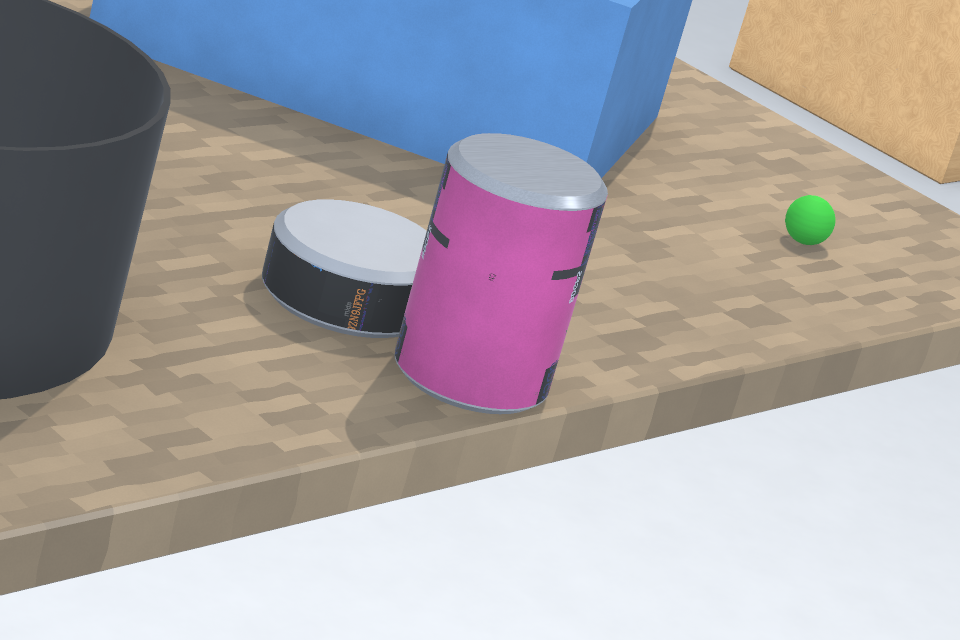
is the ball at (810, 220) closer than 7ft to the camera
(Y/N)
Y
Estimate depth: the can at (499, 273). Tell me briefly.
The can at (499, 273) is at a depth of 3.7ft.
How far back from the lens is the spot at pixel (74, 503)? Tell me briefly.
From the viewpoint of this photo, the spot at pixel (74, 503) is 3.3ft away.
